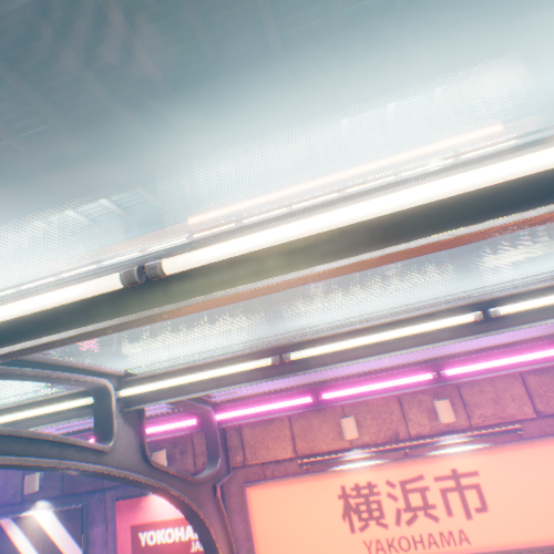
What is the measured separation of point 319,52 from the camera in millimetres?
9599

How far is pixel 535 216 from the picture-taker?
1574mm

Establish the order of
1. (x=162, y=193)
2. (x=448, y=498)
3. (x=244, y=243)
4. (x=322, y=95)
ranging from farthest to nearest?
(x=162, y=193) > (x=322, y=95) > (x=448, y=498) > (x=244, y=243)

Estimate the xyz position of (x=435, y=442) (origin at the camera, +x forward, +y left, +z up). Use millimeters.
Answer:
(7411, -3167, -3290)

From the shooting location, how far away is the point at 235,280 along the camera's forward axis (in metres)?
1.89

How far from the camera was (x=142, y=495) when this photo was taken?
841cm

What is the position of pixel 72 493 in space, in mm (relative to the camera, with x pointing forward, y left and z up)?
(8947, 5079, -5340)

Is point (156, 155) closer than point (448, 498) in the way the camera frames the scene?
No

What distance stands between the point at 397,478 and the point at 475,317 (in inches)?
189

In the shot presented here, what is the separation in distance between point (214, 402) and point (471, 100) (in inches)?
580

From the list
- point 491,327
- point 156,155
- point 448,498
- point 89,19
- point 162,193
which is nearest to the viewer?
point 491,327

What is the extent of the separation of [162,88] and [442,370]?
1036 cm

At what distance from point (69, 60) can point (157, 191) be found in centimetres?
687

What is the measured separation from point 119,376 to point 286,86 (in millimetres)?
8474

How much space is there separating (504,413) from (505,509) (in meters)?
1.62

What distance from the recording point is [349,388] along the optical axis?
717 cm

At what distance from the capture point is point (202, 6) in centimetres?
854

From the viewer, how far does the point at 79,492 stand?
8911mm

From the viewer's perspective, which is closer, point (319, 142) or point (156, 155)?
point (156, 155)

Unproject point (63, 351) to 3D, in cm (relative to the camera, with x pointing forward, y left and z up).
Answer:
(3438, 2084, -722)

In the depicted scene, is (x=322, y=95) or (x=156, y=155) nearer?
(x=322, y=95)

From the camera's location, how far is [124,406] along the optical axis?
4.88m

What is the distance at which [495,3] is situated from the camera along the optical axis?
8.74 meters
